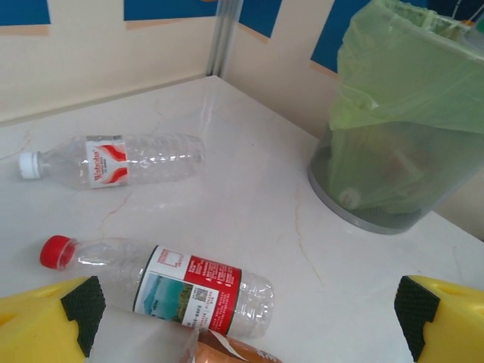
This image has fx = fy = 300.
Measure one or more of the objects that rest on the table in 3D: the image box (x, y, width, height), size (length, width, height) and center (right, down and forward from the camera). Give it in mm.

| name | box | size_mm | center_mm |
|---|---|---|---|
| clear plastic bottle | [19, 134, 185, 55] | [221, 46, 63] | [-162, -20, 398] |

